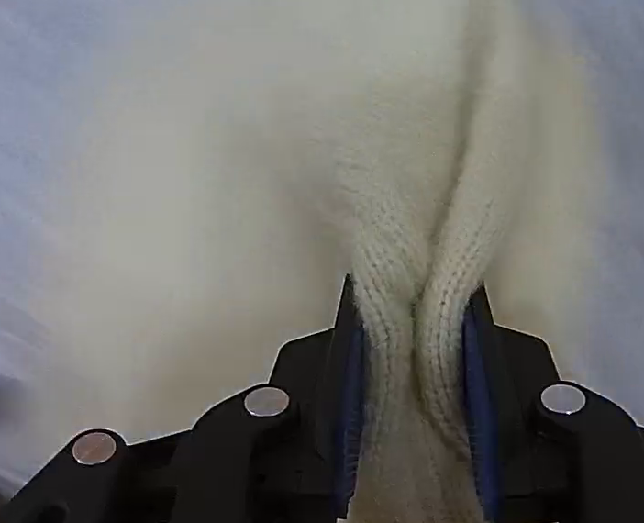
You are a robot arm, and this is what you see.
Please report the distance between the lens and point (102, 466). 77 millimeters
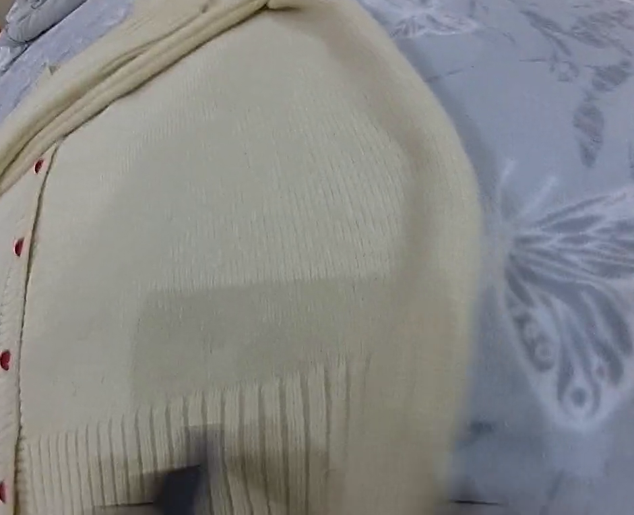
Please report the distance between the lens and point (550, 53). 160 millimeters
